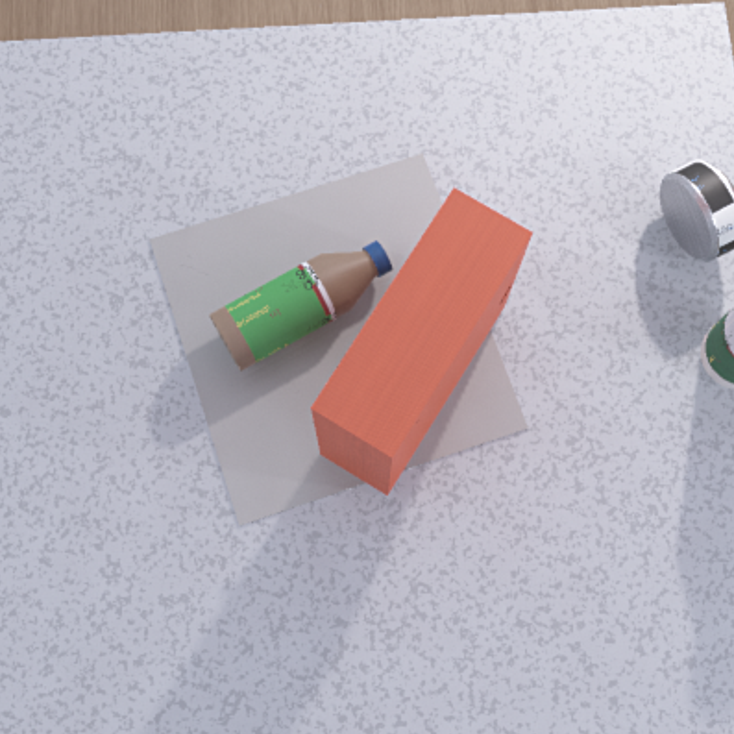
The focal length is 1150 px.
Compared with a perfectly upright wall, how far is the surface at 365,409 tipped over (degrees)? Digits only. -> 90
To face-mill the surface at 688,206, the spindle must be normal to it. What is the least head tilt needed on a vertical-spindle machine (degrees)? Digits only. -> 89
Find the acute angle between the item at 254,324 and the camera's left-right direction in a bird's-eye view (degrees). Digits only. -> 30
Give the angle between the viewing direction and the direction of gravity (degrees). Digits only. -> 15
